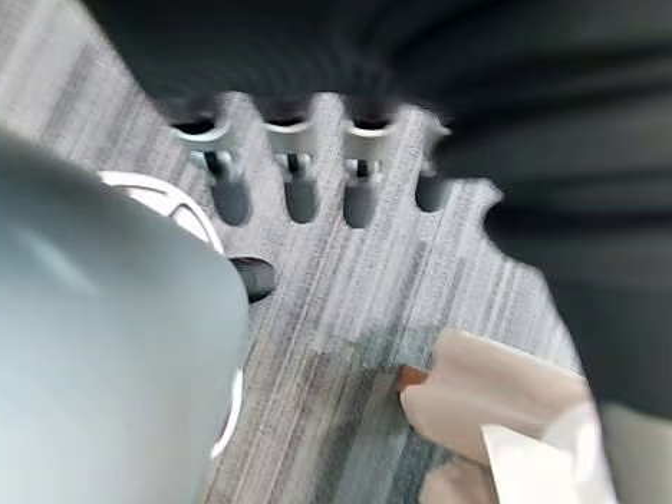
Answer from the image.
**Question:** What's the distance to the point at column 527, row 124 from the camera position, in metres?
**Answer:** Estimated at 0.057 metres.

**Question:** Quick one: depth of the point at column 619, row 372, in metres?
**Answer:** It's 0.072 metres away.

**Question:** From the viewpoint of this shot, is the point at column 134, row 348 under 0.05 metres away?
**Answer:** No

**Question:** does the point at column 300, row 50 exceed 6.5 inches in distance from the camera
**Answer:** No

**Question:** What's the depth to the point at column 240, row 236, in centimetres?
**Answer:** Maybe 57.3 centimetres.

